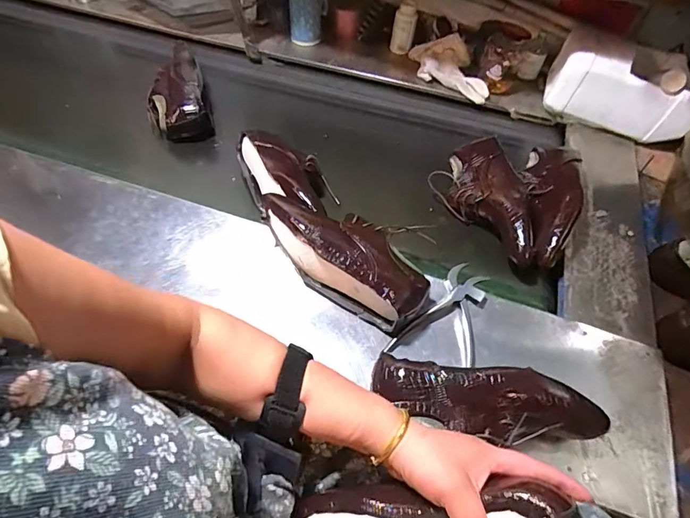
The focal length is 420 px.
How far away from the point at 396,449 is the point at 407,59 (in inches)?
35.55

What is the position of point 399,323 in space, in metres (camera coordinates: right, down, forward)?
(0.070, 0.083, 0.535)

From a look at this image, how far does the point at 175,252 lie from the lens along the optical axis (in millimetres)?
638

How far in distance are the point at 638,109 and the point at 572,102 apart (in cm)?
11.8

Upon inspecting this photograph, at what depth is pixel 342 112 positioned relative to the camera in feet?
2.92

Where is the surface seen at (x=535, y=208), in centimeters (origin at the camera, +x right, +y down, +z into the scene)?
(30.2, -8.1, 66.4)

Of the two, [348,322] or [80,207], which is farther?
[80,207]

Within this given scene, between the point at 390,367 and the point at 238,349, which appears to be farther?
the point at 390,367

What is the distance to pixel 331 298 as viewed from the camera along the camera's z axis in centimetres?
59.2

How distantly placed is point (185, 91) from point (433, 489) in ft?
2.55

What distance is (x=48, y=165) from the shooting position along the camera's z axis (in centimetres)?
70.1

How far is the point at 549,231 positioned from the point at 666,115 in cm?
40.1

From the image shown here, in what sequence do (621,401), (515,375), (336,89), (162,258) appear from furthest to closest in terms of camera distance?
(336,89), (162,258), (621,401), (515,375)

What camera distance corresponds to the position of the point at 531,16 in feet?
3.03

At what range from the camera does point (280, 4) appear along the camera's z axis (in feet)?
3.32

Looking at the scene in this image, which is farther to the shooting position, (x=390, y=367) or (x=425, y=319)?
(x=425, y=319)

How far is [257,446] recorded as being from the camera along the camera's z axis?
36.9 centimetres

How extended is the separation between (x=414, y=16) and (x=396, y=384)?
33.56 inches

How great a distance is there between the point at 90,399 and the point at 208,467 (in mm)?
85

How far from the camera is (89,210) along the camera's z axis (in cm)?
65.7

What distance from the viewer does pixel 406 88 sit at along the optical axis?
3.018 feet

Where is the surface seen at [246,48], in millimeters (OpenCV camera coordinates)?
(-228, -489, 972)

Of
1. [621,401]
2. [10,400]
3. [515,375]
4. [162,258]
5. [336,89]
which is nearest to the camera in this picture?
[10,400]
